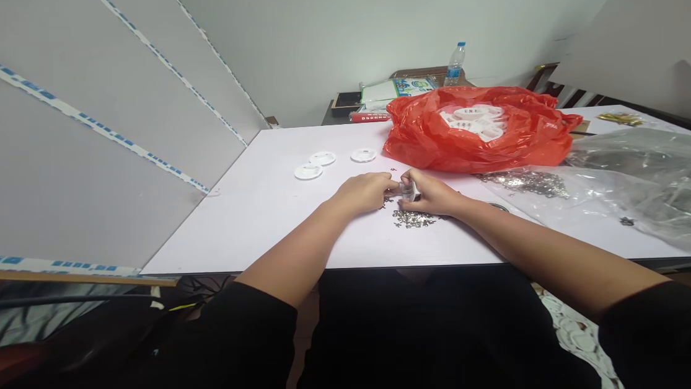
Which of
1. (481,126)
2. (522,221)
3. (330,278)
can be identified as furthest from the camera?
(330,278)

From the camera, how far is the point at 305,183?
1.508 ft

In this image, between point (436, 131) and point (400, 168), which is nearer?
point (436, 131)

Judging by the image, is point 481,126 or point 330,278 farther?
point 330,278

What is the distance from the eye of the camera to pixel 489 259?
0.271m

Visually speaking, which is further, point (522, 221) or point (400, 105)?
point (400, 105)

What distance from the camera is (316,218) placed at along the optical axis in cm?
29.4

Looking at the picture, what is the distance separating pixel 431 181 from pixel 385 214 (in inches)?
4.44

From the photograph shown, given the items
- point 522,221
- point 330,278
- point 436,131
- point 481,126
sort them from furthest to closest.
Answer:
1. point 330,278
2. point 481,126
3. point 436,131
4. point 522,221

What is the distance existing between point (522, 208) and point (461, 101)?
386 millimetres

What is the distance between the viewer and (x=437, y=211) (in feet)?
1.013

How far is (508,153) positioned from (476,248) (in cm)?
21.1

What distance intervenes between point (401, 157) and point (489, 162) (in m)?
0.184

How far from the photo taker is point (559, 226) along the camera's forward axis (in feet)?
0.933

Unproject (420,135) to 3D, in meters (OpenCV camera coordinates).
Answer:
(0.149, -0.155, 0.368)

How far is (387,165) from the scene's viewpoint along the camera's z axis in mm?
465

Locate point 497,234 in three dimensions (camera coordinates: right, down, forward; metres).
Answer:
(0.206, 0.073, 0.245)

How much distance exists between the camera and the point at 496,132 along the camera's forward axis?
1.171 feet

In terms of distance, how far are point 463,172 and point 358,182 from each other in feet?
0.818

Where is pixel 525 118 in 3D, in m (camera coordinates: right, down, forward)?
(0.355, -0.199, 0.343)

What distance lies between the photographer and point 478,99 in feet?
1.525

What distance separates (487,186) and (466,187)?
0.142 feet

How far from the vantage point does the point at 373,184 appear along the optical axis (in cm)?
30.8
